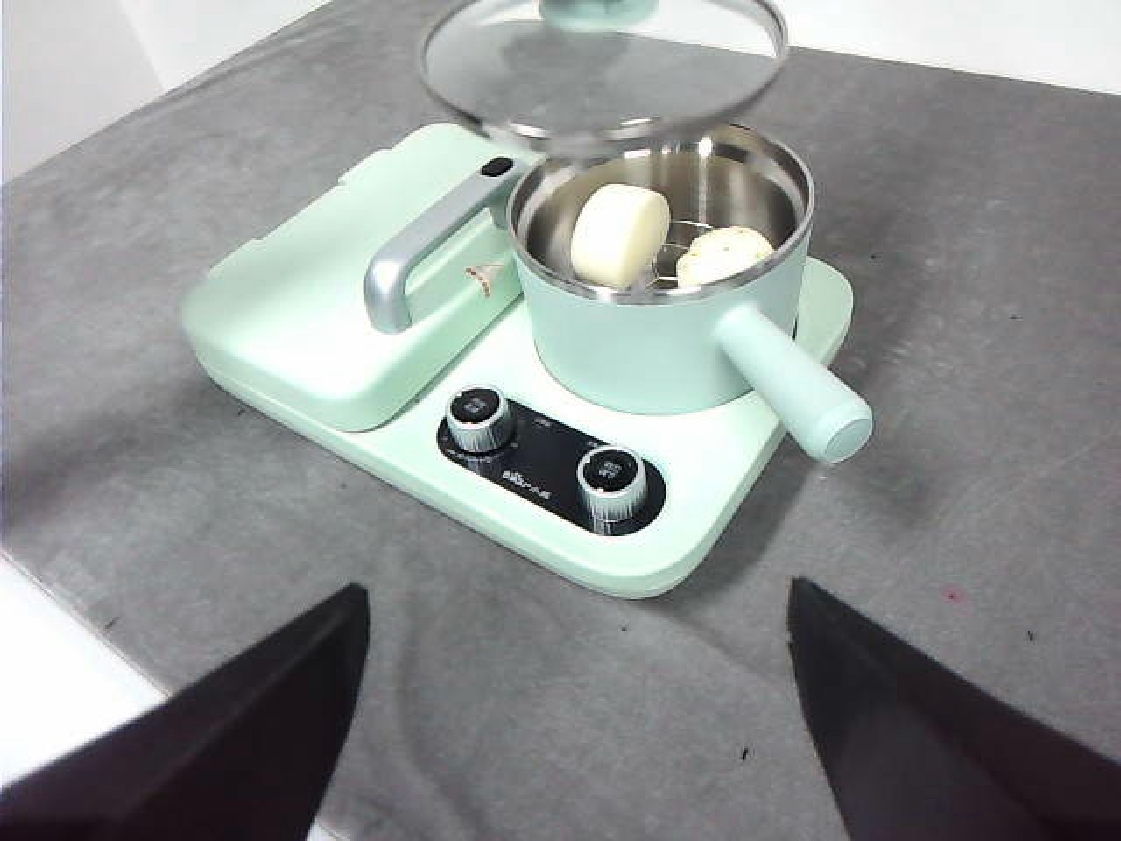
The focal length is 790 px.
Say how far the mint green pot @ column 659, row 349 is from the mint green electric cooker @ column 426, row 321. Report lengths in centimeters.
About 14.2 cm.
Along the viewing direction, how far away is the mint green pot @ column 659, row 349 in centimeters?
About 38.3 cm.
